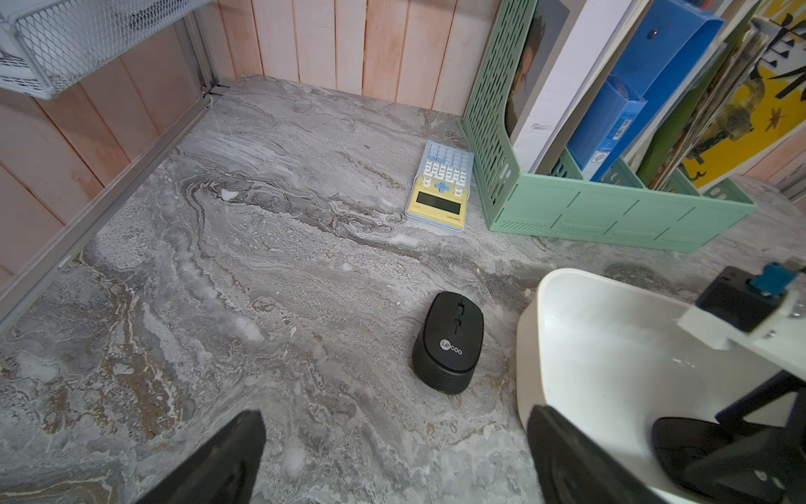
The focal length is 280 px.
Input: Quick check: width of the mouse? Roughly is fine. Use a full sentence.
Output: A gripper closing on the mouse needs an opening of about 6 centimeters.
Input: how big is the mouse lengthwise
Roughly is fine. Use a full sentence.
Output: The physical length of the mouse comes to roughly 9 centimeters.
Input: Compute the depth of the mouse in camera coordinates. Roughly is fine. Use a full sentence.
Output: Looking through the camera, the mouse is about 24 centimeters away.
